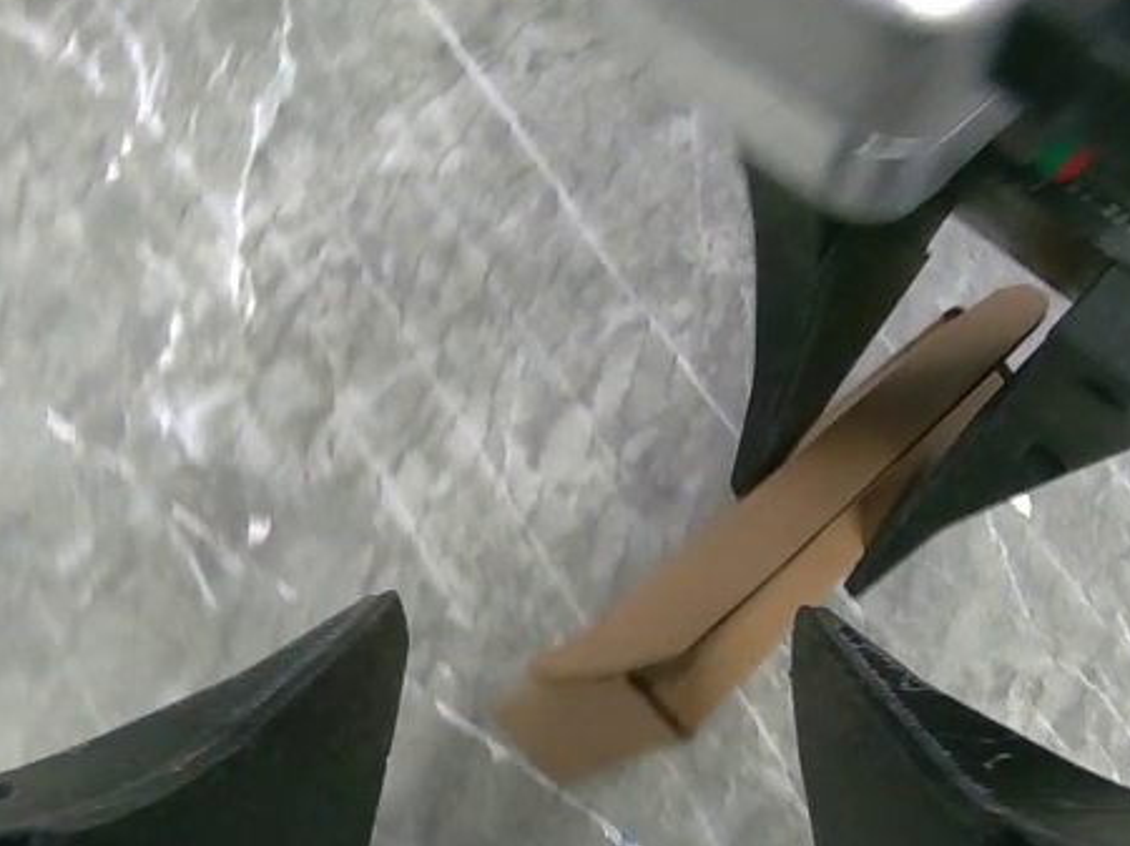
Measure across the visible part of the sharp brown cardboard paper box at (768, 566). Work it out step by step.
Real size: about 14.5 cm
Edge pixels: (537, 763), (1001, 370)
Size in pixels = sqrt((1001 - 537)^2 + (763 - 370)^2) = 608 px
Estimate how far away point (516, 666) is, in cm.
26.2
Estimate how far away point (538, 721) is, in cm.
23.2
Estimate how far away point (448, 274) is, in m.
0.305
